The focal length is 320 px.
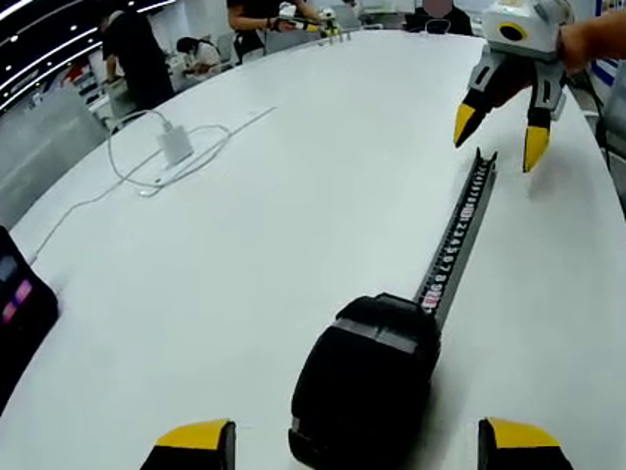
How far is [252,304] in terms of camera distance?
23.8cm

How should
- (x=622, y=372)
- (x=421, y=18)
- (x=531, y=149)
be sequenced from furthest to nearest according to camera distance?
(x=421, y=18) → (x=531, y=149) → (x=622, y=372)

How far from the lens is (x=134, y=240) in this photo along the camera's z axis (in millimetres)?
347

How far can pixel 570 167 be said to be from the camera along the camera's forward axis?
30.5 cm

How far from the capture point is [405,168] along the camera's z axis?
1.120ft

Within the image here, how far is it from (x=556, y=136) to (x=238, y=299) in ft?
1.65

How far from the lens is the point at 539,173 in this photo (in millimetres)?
302

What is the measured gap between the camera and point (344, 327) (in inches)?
4.30

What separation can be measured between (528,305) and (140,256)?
0.38m

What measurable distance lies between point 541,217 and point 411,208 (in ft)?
0.44

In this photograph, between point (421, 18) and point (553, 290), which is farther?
point (421, 18)

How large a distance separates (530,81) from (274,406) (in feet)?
1.33

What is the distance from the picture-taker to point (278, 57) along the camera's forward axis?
3.857 ft

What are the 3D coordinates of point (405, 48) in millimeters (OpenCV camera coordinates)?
(310, -723, 1011)

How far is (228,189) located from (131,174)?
0.936 feet

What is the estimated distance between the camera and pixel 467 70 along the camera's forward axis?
0.69 m

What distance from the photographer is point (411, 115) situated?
0.46 meters

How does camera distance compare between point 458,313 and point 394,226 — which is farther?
point 394,226

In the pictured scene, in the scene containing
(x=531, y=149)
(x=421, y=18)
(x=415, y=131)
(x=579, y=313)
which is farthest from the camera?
(x=421, y=18)

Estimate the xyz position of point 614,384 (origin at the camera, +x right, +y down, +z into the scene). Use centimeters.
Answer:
(20.0, 9.5, 11.9)

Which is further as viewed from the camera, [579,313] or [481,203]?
[481,203]

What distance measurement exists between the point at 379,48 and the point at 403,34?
0.53 m

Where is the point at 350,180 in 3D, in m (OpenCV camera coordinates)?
(0.039, -0.060, 0.340)
